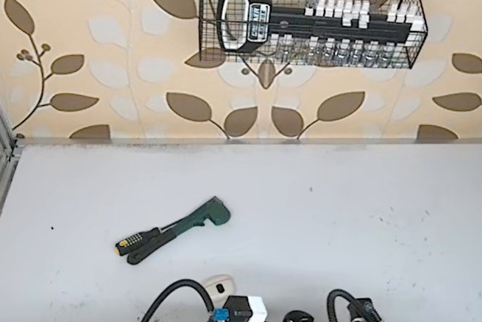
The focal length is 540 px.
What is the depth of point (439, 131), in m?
1.238
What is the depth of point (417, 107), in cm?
118.9
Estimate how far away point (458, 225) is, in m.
1.089
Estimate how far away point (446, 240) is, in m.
1.058
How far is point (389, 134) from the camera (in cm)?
124.4
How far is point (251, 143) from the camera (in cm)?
125.5
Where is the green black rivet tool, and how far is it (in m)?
(215, 213), 1.086 m
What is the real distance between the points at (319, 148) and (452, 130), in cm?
31.5
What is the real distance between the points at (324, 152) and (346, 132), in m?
0.076
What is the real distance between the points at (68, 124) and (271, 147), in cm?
46.5
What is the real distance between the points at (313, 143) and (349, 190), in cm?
15.8
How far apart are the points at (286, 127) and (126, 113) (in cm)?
36.3
